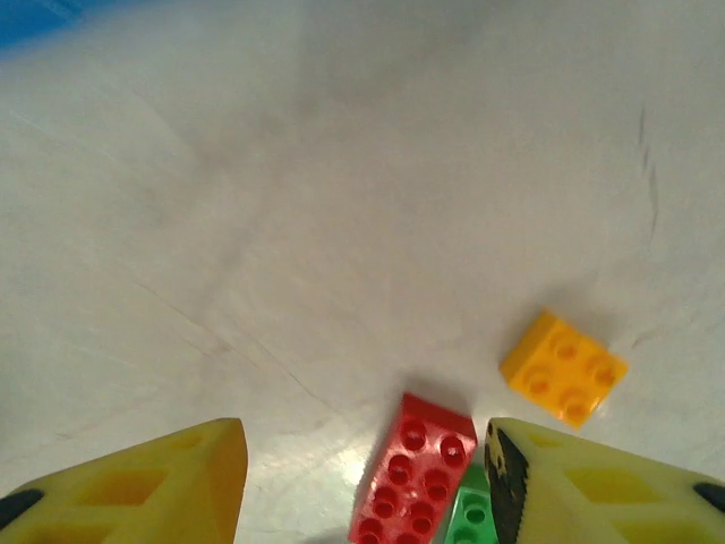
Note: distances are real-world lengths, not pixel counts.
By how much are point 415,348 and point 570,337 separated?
0.197 feet

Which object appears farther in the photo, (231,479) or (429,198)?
(429,198)

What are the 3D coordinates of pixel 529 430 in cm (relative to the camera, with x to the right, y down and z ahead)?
(3.2, 2.9, 8.3)

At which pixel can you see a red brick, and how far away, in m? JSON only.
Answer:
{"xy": [414, 476], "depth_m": 0.176}

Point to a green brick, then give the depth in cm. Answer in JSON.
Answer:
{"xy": [470, 521], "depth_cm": 17.6}

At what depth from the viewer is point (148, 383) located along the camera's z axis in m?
0.205

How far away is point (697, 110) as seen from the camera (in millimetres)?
162

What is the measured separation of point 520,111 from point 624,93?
0.038 meters

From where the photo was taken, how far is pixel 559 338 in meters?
0.163

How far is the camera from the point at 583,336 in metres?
0.179

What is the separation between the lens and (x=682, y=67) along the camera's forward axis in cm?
16.0

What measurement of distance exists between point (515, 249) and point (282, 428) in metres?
0.128

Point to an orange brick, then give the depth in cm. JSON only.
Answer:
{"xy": [563, 368], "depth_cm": 16.4}

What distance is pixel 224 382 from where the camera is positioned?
20.1 centimetres

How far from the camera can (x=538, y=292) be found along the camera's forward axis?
17.9 cm

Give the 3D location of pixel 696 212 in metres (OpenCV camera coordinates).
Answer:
(0.129, -0.023, 0.167)

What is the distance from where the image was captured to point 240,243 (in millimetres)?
189

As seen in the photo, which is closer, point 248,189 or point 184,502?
point 184,502

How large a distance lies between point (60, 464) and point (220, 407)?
92mm

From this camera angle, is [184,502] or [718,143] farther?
[718,143]
